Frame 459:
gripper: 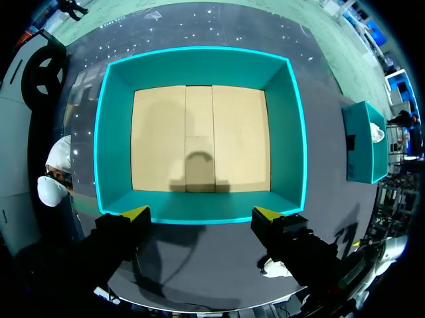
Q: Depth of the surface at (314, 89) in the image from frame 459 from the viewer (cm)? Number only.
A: 33.7
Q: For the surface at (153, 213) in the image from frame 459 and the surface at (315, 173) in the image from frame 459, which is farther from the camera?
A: surface at (315, 173) in the image from frame 459
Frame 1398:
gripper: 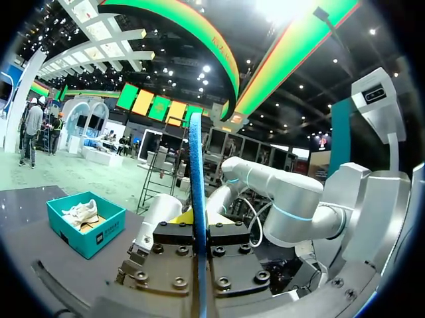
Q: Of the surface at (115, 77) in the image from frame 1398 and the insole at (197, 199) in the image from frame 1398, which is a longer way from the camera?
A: surface at (115, 77) in the image from frame 1398
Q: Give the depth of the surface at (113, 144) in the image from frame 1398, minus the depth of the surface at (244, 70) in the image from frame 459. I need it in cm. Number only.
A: 473.8
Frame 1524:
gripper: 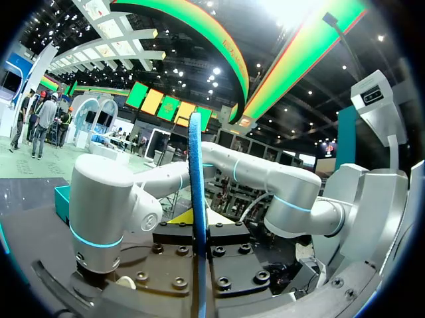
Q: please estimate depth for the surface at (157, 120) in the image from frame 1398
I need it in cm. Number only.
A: 645.1
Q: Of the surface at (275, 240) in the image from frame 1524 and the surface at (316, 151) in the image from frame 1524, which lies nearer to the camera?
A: surface at (275, 240) in the image from frame 1524
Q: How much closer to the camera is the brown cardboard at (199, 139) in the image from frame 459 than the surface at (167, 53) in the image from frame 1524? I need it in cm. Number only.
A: 406.9
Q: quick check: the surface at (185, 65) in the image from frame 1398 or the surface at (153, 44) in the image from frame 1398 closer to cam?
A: surface at (153, 44) in the image from frame 1398
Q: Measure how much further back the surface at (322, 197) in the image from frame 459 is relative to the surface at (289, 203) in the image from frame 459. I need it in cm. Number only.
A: 11.5
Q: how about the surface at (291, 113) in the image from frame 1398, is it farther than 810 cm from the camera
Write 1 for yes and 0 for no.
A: 0
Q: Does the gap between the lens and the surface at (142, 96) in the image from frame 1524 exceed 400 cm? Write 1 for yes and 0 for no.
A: 1
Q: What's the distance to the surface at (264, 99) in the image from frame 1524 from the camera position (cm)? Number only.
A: 519.4
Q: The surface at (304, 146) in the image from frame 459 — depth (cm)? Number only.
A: 20.0
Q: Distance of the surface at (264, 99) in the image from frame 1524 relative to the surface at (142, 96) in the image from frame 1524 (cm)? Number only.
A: 581.7
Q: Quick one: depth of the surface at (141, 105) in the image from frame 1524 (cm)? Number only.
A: 627.3
